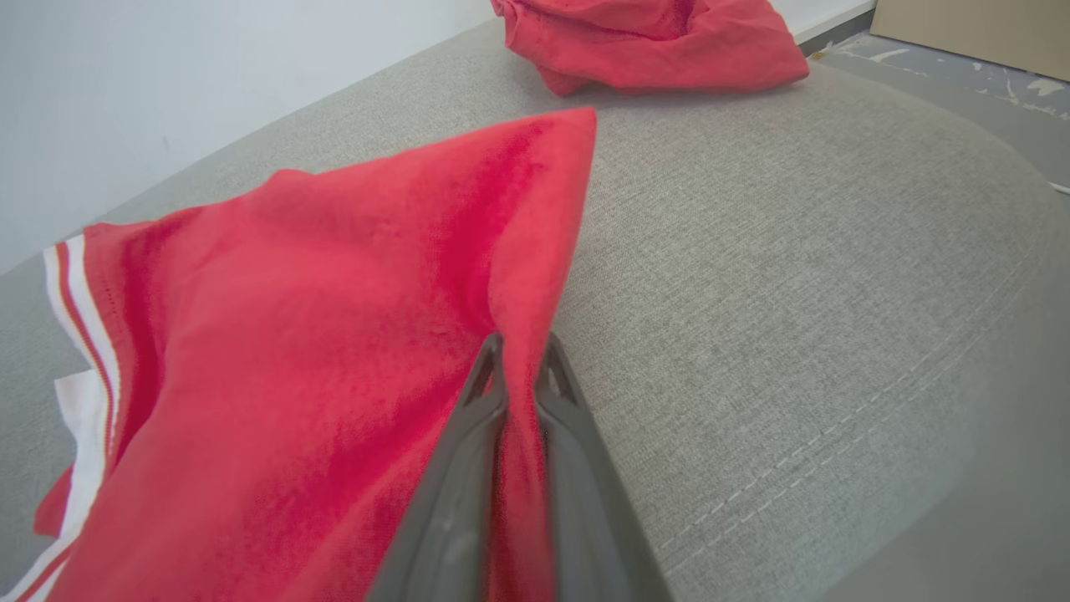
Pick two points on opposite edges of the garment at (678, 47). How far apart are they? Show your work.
Actual size ≈ 14.9 cm
Opposite edges: (508, 47), (797, 47)
Apparent size = 797 - 508 = 289 px
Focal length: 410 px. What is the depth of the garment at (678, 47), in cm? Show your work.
Depth = focal length · actual size / apparent size = 410 · 14.9 / 289 = 21.1 cm
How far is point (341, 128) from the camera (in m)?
0.29
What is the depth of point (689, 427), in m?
0.13
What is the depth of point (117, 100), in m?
0.46
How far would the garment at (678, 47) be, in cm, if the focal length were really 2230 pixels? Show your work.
Depth = focal length · actual size / apparent size = 2230 · 14.9 / 289 = 115.0 cm
